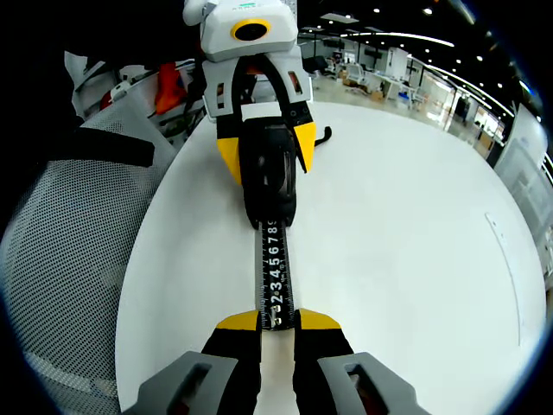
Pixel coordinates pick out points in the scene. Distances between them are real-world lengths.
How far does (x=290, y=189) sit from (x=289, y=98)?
8.7 cm

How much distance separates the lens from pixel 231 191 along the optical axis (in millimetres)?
210

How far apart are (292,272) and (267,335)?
57mm

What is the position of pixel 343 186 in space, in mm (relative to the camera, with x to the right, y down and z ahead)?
(79, -41, 212)

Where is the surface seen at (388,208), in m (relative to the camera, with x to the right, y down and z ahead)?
(0.129, -0.013, 0.187)

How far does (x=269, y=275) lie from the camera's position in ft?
0.424

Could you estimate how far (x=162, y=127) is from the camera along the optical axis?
1.024 m

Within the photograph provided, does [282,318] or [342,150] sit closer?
[282,318]

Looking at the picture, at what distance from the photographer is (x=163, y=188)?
0.226 metres

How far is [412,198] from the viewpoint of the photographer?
0.197 meters

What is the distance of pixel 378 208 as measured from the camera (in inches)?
7.41

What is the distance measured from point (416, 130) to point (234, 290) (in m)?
0.592

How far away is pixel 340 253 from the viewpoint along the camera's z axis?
158 mm

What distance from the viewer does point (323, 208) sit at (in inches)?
7.52

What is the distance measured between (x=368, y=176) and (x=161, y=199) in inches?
11.21

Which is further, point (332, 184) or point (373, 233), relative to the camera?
point (332, 184)

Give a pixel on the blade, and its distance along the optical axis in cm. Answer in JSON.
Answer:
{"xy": [274, 268], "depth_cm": 13.3}

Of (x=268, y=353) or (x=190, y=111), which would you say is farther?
(x=190, y=111)

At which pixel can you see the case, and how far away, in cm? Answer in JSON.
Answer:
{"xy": [270, 173], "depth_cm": 14.5}
